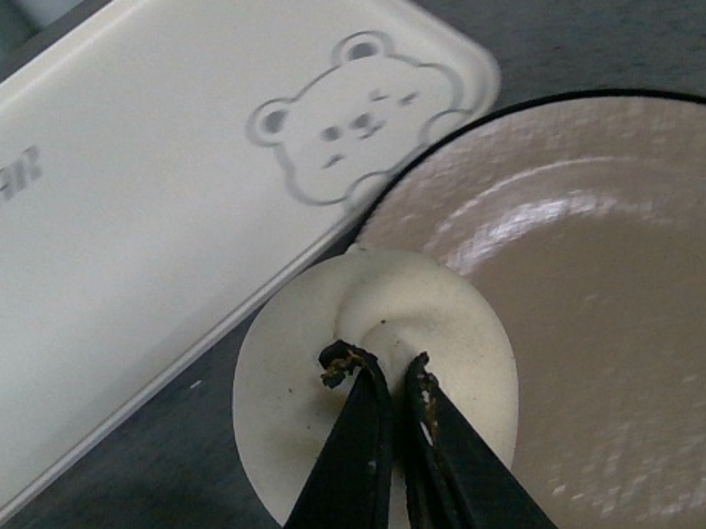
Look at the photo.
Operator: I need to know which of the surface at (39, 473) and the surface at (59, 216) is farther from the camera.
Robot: the surface at (59, 216)
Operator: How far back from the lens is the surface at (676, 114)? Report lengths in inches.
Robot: 10.0 inches
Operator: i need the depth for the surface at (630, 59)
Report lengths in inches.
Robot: 12.9 inches
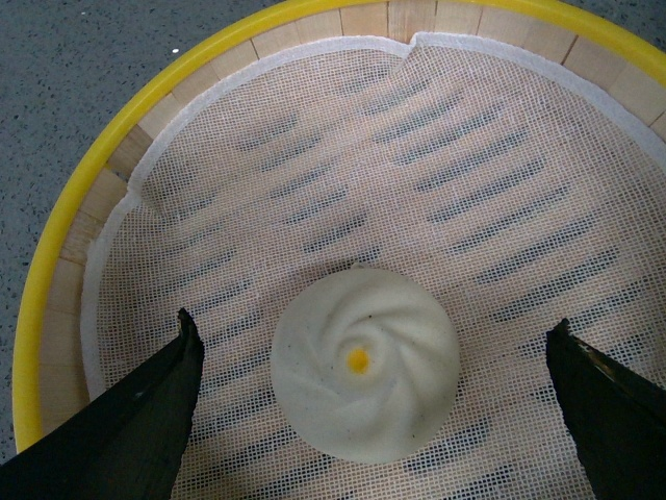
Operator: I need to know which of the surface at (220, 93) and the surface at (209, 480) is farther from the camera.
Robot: the surface at (220, 93)
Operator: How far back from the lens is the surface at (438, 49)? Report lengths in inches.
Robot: 6.2 inches
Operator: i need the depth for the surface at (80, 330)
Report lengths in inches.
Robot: 5.5 inches
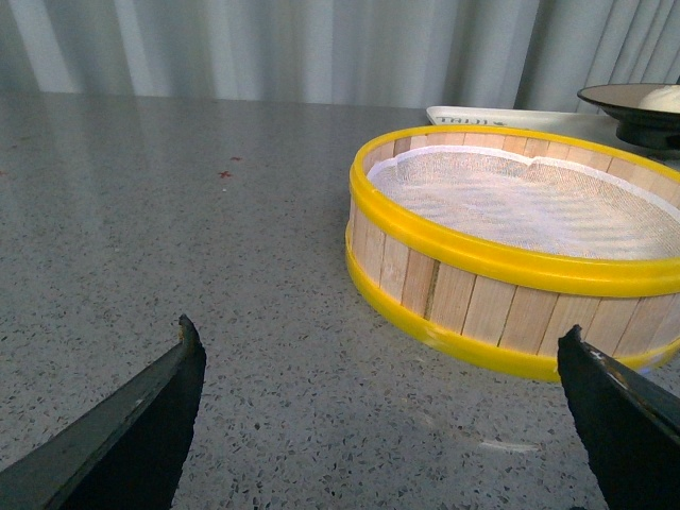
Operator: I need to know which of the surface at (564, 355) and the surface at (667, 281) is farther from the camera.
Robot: the surface at (667, 281)
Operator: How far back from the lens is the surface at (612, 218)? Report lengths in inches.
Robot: 12.1 inches
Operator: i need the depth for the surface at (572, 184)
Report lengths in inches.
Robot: 13.5 inches
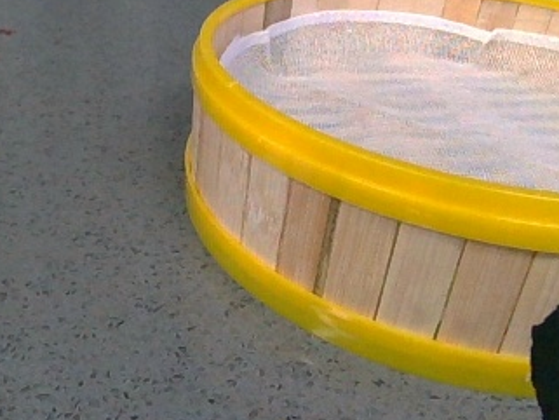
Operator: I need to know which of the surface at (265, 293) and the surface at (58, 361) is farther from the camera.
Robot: the surface at (265, 293)
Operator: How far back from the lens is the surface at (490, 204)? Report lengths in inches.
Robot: 7.5 inches
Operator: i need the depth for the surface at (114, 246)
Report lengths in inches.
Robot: 10.2 inches
